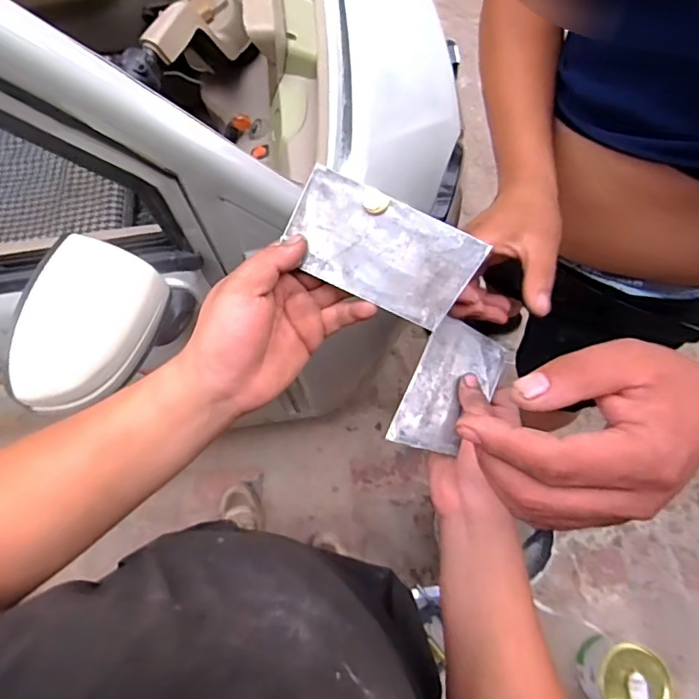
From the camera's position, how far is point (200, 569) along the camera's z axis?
39.1 centimetres

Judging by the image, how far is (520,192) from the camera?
47.0 cm

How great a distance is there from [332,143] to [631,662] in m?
1.222

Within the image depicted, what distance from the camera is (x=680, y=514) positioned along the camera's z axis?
1534 millimetres

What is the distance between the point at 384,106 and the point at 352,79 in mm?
59

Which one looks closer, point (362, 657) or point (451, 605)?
point (362, 657)

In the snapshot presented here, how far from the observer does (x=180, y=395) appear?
35.8 cm

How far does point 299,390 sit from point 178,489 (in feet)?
1.824

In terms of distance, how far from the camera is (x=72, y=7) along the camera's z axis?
121.5 cm

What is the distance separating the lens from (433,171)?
0.763 metres

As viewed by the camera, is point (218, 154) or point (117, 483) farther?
point (218, 154)

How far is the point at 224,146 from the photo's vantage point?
53.3cm

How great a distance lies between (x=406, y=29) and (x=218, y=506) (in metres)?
1.233

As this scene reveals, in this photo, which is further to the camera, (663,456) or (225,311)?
(225,311)

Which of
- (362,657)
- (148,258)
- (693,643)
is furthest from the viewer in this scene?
(693,643)

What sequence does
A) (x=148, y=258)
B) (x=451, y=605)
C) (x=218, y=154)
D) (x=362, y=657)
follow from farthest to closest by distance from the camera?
(x=148, y=258)
(x=218, y=154)
(x=451, y=605)
(x=362, y=657)

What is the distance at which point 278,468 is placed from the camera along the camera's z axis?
58.28 inches

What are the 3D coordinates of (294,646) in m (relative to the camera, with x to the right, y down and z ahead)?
(-0.033, 0.181, 0.326)

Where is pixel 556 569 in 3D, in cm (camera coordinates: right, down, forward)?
(51.6, 55.0, 133.5)

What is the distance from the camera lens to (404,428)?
0.444 meters

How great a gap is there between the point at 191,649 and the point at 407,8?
3.169ft

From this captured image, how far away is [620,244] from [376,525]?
3.347 ft

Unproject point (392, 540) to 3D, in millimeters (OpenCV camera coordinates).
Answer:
(109, 488, 1362)
